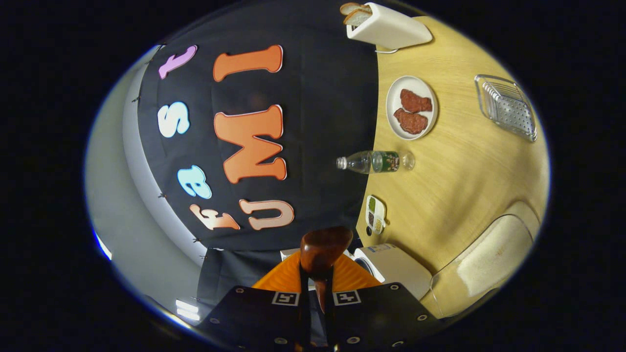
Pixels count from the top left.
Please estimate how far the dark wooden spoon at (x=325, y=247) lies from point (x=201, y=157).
80 cm.

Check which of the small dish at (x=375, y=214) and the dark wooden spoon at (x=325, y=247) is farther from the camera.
The small dish.

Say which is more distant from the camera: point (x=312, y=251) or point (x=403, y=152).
Point (x=403, y=152).

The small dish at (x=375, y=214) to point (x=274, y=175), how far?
51 cm.

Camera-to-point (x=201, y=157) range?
62 cm.

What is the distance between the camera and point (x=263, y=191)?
77 cm.

